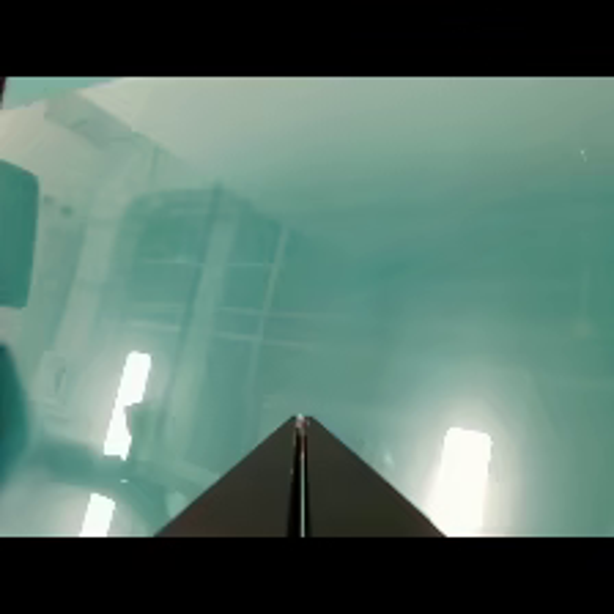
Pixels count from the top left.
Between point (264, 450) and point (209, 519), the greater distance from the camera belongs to point (264, 450).
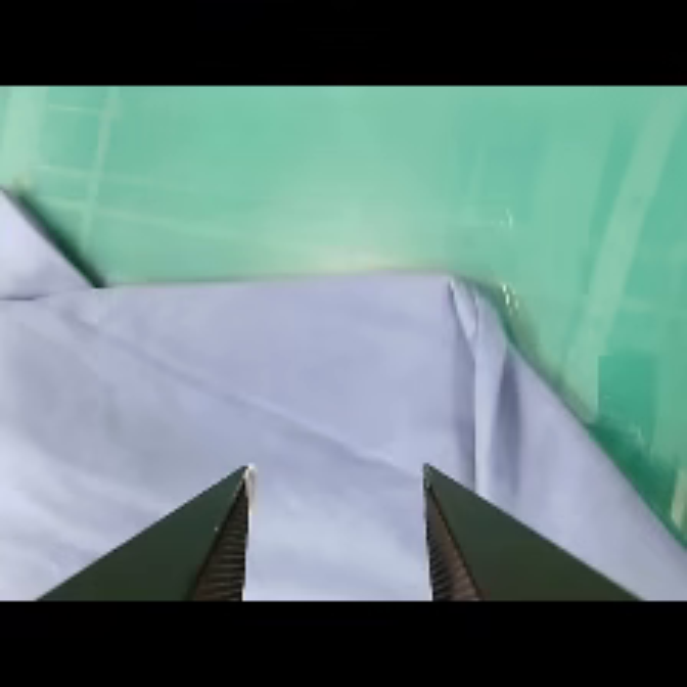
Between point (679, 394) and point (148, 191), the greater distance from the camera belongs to point (148, 191).
